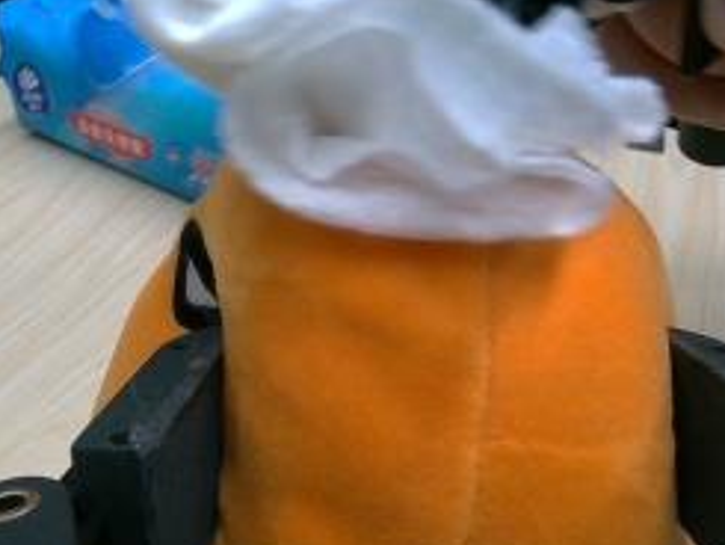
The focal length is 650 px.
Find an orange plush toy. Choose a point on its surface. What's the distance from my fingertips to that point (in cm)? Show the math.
Where the fingertips would meet: pixel (439, 369), depth ≈ 11.4 cm
Orange plush toy: pixel (451, 540), depth ≈ 7.0 cm
Forward = object depth - fingertip depth = 7.0 - 11.4 = -4.4 cm
Right of the fingertips ≈ -0.2 cm
Down from the fingertips ≈ 1.6 cm
Total distance = sqrt(forward^2 + right^2 + down^2) = sqrt((-4.4)^2 + (-0.2)^2 + 1.6^2) = 4.7 cm
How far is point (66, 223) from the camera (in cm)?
30.1
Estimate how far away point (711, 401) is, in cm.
8.2
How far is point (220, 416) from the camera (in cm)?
8.0
